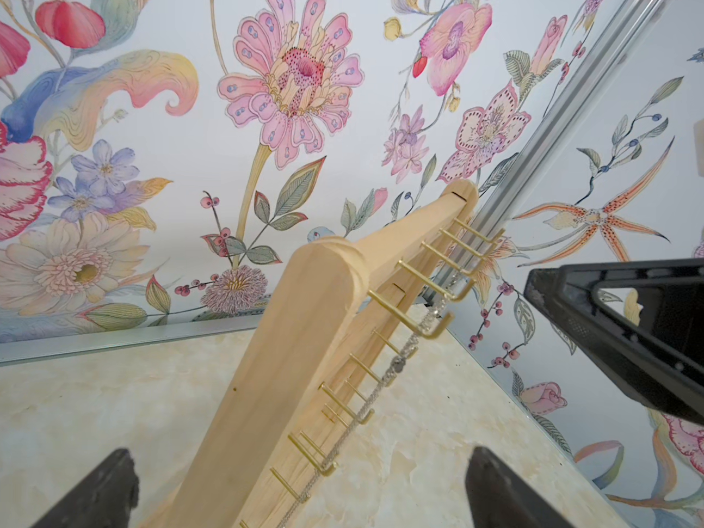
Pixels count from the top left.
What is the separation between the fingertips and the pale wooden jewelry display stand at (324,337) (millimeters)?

36

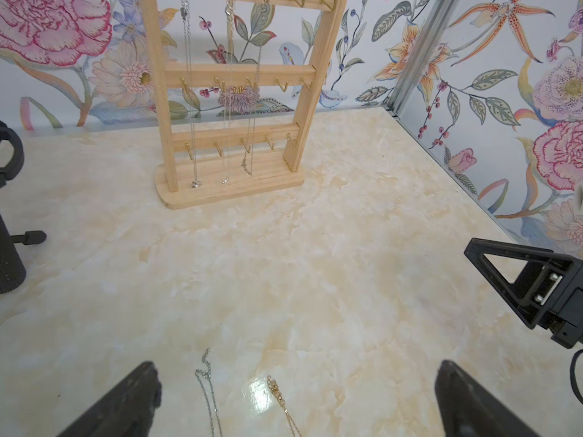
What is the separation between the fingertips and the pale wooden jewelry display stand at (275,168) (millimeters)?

441

